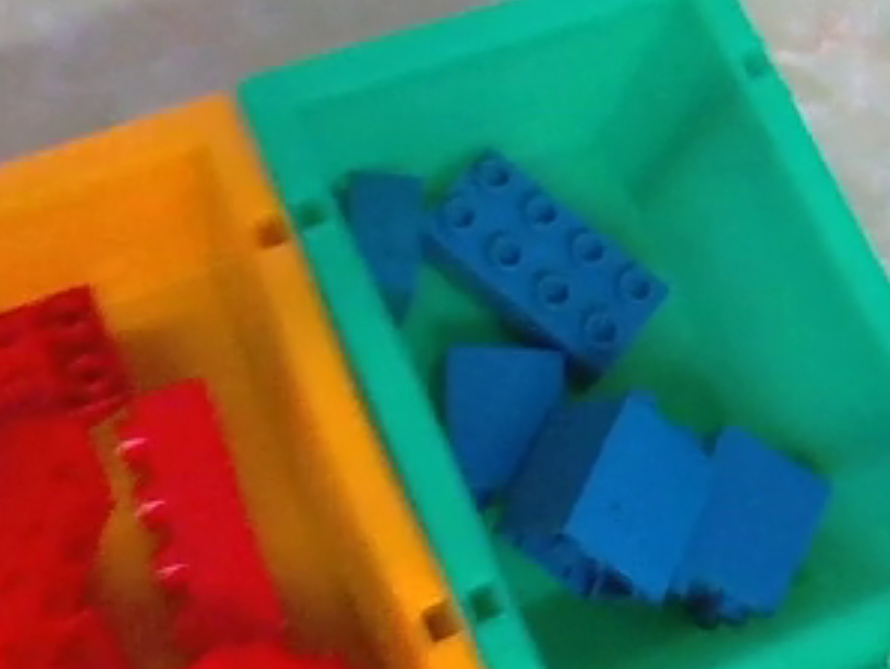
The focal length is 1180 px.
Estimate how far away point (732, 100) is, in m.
0.278
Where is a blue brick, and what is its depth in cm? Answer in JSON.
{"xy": [495, 391], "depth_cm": 30.8}
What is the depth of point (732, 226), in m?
0.299
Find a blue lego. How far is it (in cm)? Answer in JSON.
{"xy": [555, 280], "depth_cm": 31.4}
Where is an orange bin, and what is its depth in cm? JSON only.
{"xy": [157, 211], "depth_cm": 27.6}
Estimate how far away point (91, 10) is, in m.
0.344
